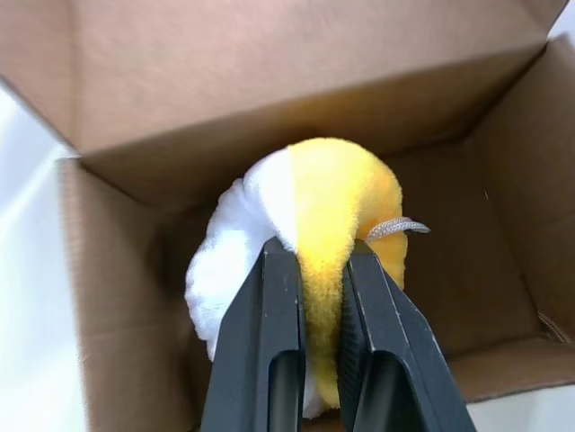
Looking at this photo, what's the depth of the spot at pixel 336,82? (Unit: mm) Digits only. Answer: 99
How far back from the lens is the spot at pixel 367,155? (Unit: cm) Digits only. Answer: 9.3
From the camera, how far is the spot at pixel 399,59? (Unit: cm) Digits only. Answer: 9.9
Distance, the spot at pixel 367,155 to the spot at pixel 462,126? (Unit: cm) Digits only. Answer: 6.7
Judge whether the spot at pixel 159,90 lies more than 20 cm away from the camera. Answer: No
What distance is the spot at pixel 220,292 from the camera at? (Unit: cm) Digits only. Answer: 10.2
